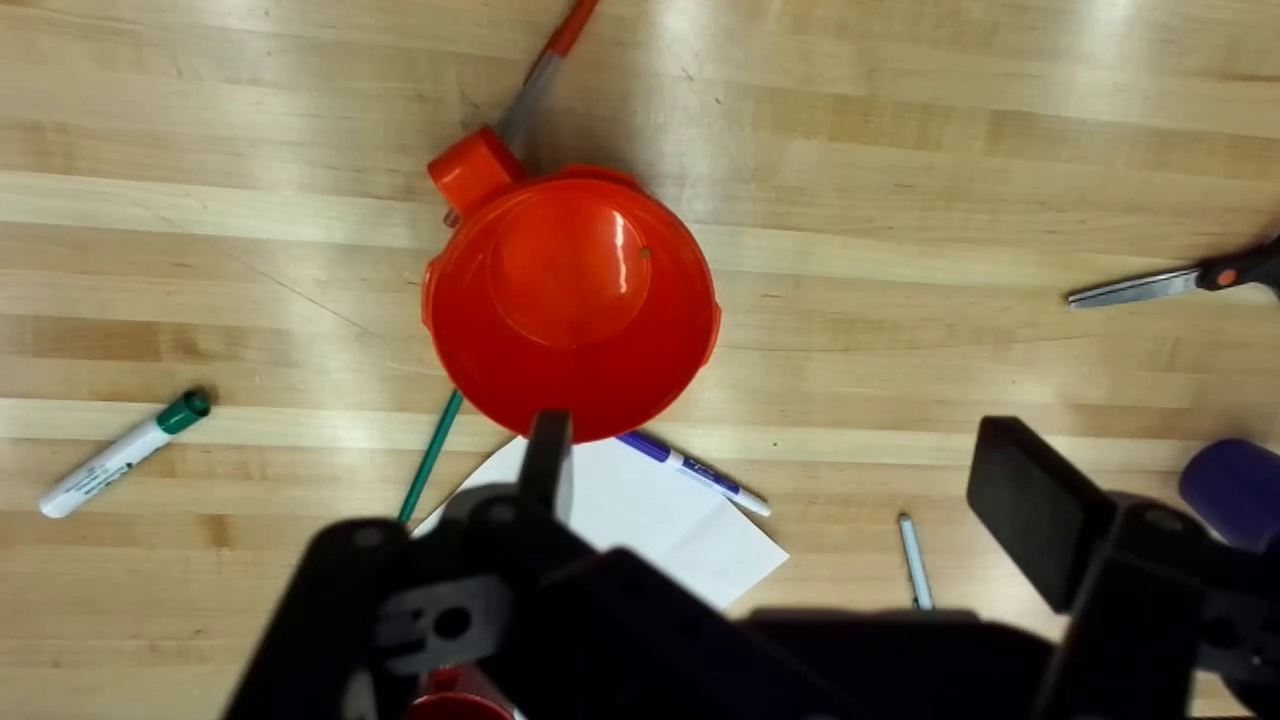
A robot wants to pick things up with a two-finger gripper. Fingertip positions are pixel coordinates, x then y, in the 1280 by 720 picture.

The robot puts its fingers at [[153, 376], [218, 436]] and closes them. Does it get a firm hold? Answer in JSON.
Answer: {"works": false, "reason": "off_balance"}

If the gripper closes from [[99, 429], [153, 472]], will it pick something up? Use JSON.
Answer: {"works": true}

